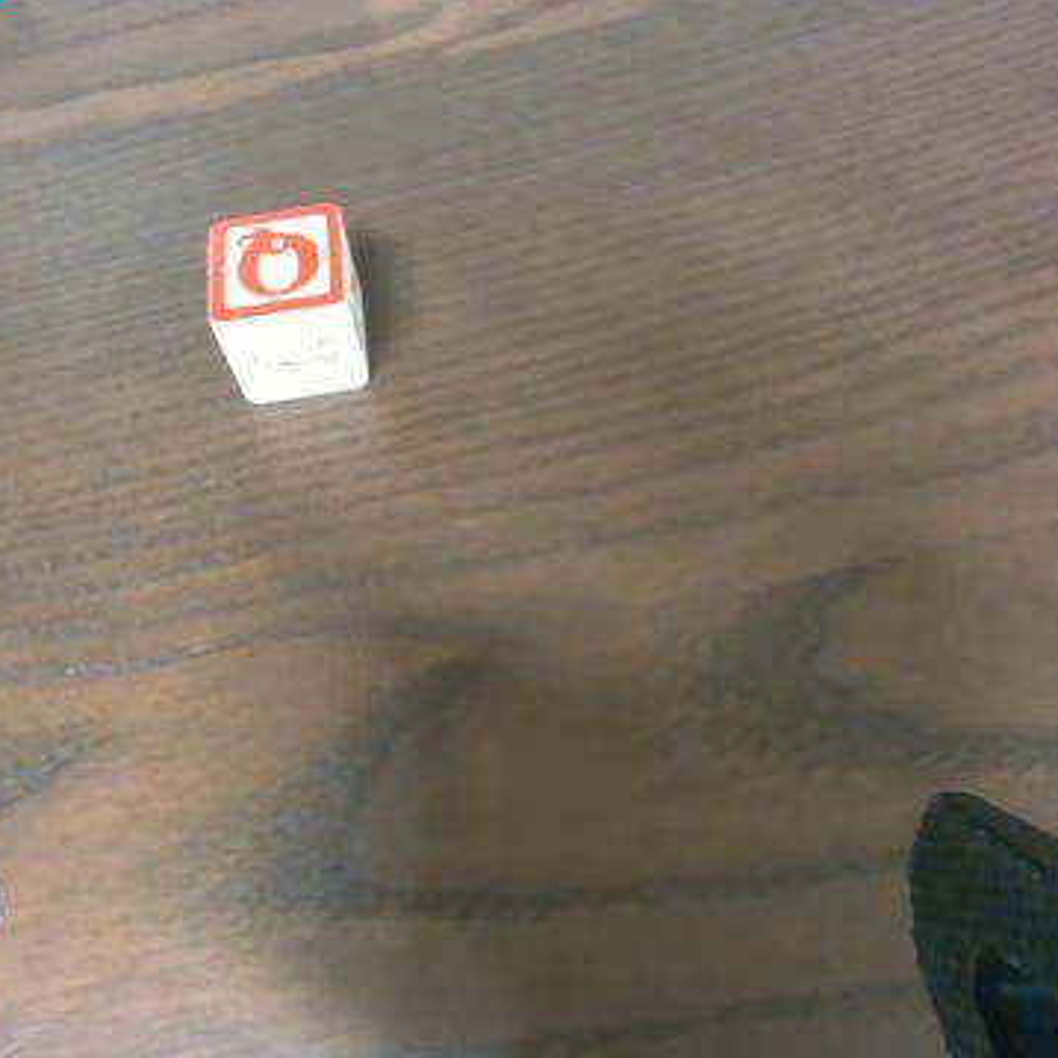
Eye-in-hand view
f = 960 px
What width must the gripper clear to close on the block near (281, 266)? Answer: About 0.032 m across.
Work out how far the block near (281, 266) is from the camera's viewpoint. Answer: Somewhere near 0.207 m.
